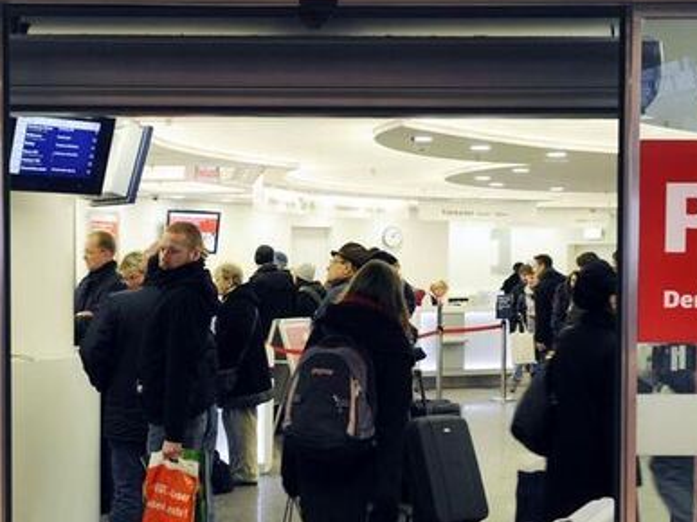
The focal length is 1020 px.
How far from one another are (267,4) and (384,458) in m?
1.70

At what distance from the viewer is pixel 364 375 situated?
3.53m

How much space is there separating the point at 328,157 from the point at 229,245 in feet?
12.5

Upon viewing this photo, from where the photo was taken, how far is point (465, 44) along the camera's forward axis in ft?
10.6

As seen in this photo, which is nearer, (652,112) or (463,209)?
(652,112)

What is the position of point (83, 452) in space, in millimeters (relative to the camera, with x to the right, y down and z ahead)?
(-1320, 956, 5059)

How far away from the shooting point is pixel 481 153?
470 inches

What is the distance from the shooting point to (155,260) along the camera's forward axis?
4461 millimetres

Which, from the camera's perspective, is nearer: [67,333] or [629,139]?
[629,139]

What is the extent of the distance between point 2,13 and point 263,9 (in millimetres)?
716

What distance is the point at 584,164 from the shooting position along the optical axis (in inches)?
530

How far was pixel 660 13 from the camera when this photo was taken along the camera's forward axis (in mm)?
2477

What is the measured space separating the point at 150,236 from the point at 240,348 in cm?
964

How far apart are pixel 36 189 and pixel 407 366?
211 centimetres

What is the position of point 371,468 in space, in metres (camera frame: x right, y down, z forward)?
(0.08, 0.74, 3.61)

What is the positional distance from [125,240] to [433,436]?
11.6 meters

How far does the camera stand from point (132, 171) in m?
5.77

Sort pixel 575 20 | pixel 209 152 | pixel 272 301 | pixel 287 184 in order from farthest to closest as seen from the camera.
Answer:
pixel 287 184, pixel 209 152, pixel 272 301, pixel 575 20

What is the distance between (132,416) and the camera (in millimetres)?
4414

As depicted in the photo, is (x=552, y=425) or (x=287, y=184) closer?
(x=552, y=425)

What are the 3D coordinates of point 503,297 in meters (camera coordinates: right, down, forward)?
(2.00, 0.48, 13.16)

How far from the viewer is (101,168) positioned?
16.5ft

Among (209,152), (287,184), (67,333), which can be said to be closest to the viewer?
(67,333)
